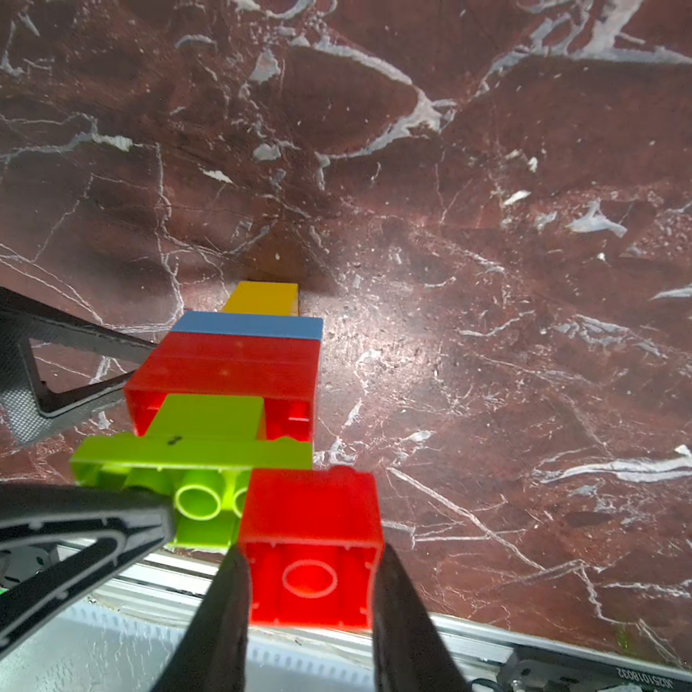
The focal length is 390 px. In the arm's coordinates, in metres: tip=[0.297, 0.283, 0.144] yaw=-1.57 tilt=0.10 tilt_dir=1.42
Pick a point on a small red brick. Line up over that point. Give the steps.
Small red brick: at (312, 521)
Where the gripper would land: (311, 561)
Gap right in the picture: about 0.000 m
Gap up in the picture: about 0.014 m
Picture right, in the arm's axes = (cos(yaw), sin(yaw)) = (cos(-1.57), sin(-1.57)) = (0.001, -1.000)
Picture up, in the arm's axes = (-sin(yaw), cos(yaw)) = (1.000, 0.001)
Move = gap right * picture right + gap up * picture up = 0.000 * (0.001, -1.000) + 0.014 * (1.000, 0.001) = (0.014, 0.000) m
Goal = tip + move = (0.297, 0.283) + (0.014, 0.000) = (0.311, 0.283) m
Distance to move = sqrt(0.014^2 + 0.000^2) = 0.014 m
Lined up before moving (within 0.02 m)? 0.014 < 0.02, so yes
